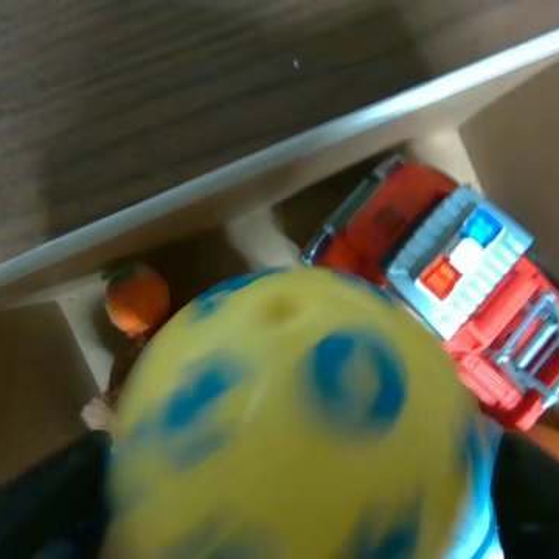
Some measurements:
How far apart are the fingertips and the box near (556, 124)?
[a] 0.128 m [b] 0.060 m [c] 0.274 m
a
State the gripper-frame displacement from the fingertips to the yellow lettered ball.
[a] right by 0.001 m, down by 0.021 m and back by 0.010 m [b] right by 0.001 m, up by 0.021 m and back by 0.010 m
b
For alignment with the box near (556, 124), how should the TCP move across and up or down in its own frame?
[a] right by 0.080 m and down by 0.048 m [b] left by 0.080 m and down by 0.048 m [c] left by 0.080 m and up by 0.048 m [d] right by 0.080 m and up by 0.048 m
d
